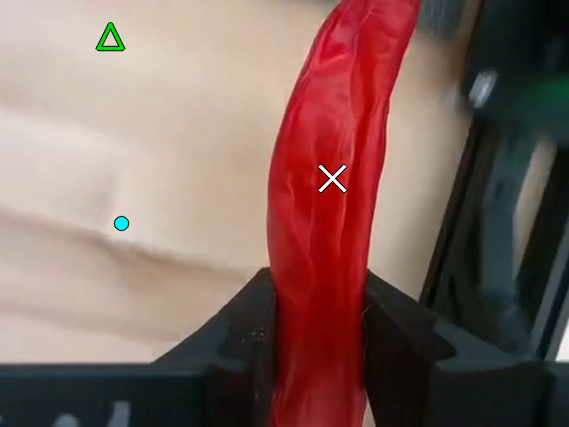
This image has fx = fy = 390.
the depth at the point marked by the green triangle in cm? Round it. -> About 17 cm.
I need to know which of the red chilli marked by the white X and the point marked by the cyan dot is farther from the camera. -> The point marked by the cyan dot.
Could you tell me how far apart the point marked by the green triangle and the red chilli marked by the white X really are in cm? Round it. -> About 14 cm.
